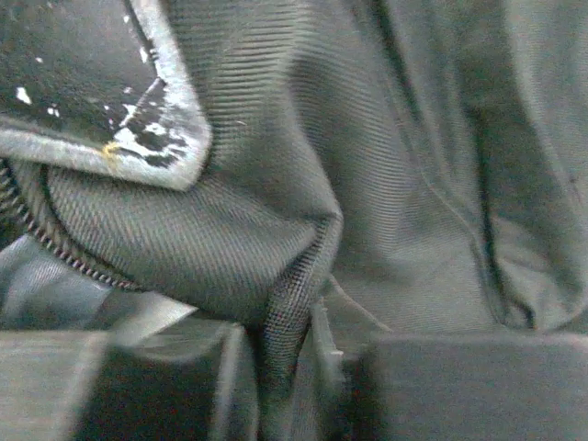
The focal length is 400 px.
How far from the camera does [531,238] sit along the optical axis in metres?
0.184

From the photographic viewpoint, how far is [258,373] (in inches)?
3.91

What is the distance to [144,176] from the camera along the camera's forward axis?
0.227 feet

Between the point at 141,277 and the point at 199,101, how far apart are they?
0.118 feet

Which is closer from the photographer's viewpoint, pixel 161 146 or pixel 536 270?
pixel 161 146

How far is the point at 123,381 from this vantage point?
0.036 metres

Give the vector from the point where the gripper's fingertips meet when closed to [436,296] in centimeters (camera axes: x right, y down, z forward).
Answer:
(6.5, 1.5, 2.3)

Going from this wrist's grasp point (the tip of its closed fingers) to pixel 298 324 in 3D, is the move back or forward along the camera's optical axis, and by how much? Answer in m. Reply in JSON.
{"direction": "back", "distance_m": 0.056}

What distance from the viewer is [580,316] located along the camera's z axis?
0.202 meters

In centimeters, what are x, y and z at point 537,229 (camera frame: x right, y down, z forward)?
(11.3, 0.4, 18.2)

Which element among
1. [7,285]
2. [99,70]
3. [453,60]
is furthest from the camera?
[453,60]

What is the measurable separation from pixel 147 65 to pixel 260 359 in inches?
2.68

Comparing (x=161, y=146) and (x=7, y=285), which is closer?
(x=161, y=146)

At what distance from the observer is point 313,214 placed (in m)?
0.094

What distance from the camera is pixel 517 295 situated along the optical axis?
0.187m

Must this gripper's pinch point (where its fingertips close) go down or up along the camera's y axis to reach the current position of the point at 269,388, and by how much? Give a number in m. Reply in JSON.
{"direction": "down", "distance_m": 0.023}

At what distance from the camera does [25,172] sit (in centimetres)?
6.9

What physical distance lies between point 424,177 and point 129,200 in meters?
0.121

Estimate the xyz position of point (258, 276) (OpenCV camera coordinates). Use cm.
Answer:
(-0.7, 1.2, 8.6)

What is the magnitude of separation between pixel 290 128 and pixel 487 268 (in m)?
0.142

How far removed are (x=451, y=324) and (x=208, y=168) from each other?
0.468 ft

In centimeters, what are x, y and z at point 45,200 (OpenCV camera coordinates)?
(-4.4, -0.3, 7.1)

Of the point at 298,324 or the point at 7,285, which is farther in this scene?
the point at 7,285

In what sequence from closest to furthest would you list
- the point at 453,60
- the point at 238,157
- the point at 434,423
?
the point at 434,423 → the point at 238,157 → the point at 453,60

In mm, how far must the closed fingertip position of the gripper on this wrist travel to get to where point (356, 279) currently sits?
28

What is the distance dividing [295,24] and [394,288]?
11.6cm

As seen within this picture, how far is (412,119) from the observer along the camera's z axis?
0.506 ft
